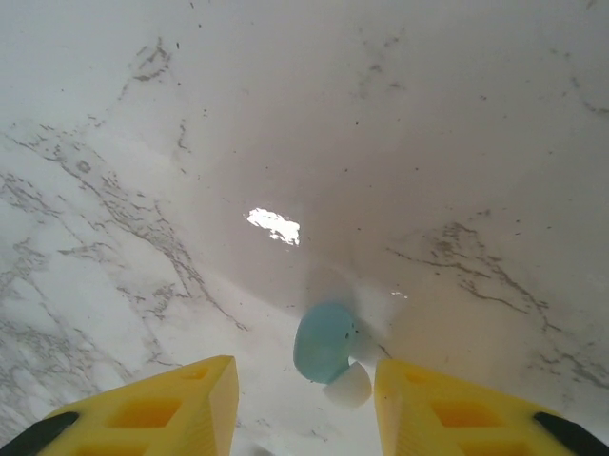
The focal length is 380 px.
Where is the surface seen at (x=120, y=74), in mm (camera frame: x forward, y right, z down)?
(99, -49, -42)

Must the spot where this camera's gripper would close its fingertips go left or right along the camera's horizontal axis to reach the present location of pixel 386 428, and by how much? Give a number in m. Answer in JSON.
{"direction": "right", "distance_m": 0.018}

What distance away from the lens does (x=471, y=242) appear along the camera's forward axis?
3.16 inches

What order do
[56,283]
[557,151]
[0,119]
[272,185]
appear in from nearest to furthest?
[557,151]
[272,185]
[0,119]
[56,283]

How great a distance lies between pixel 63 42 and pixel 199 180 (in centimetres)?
5.4

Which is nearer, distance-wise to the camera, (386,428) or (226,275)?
(386,428)

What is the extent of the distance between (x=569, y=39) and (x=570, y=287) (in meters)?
0.047

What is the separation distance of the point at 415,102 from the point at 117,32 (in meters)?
0.077

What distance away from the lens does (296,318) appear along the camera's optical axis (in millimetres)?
107

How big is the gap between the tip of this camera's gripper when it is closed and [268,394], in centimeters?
3.7

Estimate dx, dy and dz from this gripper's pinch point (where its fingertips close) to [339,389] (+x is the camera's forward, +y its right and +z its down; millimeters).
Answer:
(6, 9, 6)

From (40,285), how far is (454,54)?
169mm

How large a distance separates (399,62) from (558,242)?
1.87 inches

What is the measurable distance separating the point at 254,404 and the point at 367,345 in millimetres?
52

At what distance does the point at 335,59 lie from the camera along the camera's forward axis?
7.7cm

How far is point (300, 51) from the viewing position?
0.260ft

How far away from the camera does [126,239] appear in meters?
0.122

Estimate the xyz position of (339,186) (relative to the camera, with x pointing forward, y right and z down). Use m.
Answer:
(0.087, 0.008, -0.010)

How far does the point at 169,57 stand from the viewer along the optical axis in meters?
0.092

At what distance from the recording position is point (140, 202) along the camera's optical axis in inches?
4.48

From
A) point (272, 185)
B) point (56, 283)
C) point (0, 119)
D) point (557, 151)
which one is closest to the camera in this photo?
point (557, 151)

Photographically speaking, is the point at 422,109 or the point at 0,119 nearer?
the point at 422,109

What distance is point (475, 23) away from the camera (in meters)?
0.066

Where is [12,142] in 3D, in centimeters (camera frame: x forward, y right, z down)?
(12.6, -9.9, -3.0)

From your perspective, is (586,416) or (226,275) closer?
(586,416)

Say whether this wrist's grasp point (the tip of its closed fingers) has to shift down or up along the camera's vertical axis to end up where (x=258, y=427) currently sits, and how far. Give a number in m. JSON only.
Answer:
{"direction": "down", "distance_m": 0.034}

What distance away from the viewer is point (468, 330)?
0.088 m
